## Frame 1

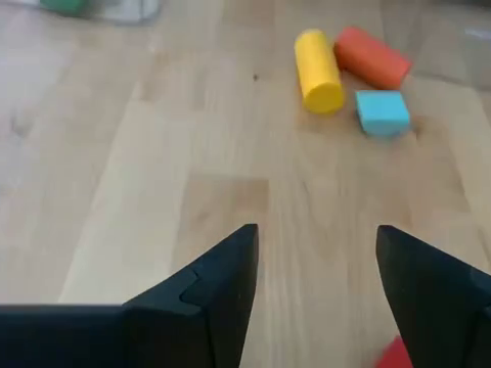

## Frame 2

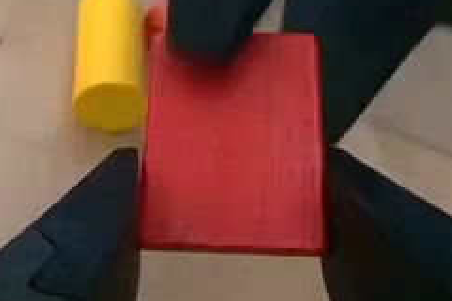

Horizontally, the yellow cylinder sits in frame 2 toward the left.
